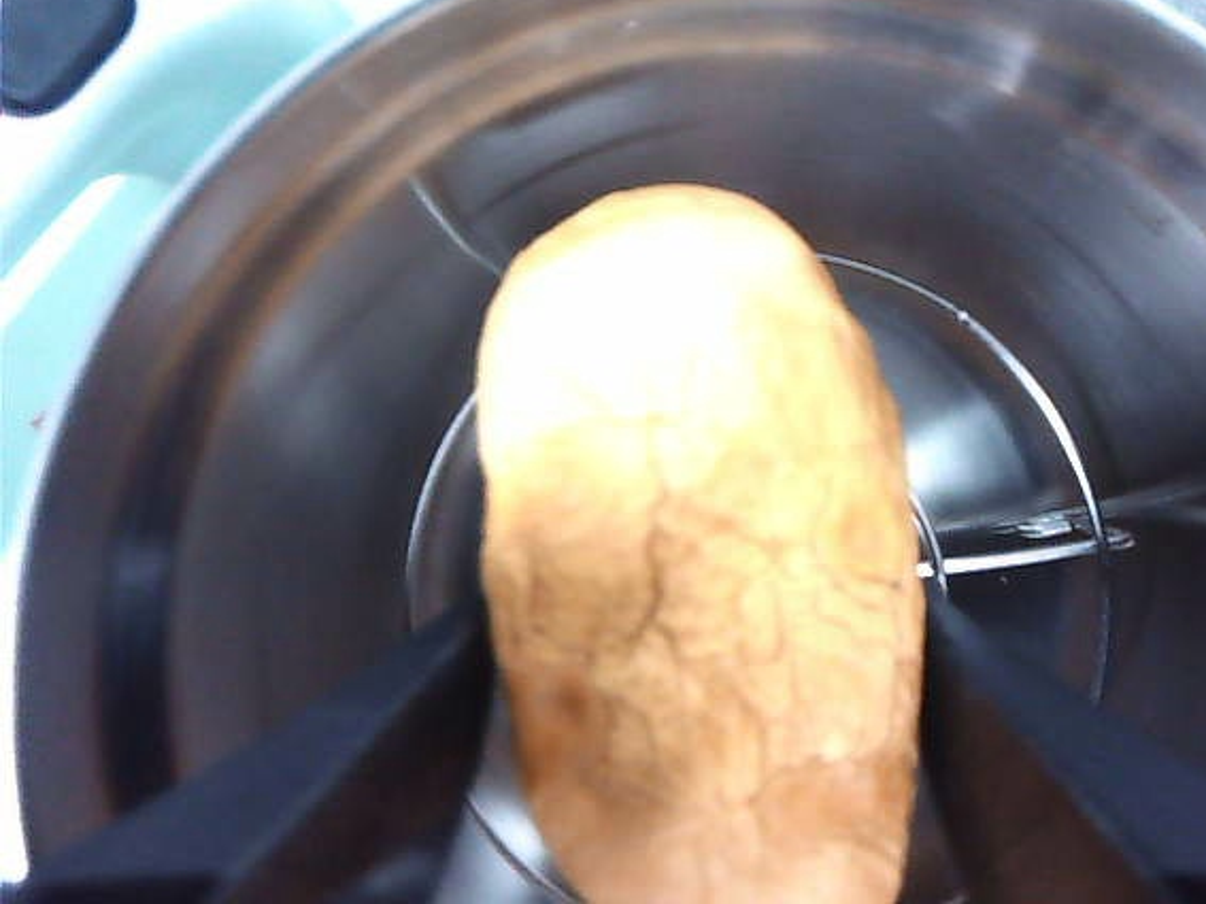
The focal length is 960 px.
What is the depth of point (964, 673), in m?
0.098
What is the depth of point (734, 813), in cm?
9.4
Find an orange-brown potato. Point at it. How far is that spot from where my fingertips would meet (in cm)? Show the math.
Where the fingertips would meet: at (705, 620), depth ≈ 12.3 cm
Orange-brown potato: at (692, 564), depth ≈ 9.5 cm
Forward = object depth - fingertip depth = 9.5 - 12.3 = -2.8 cm
Right of the fingertips ≈ -0.2 cm
Down from the fingertips ≈ -1.2 cm
Total distance = √(forward² + right² + down²) = √((-2.8)² + (-0.2)² + (-1.2)²) = 3.1 cm
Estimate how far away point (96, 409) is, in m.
0.100
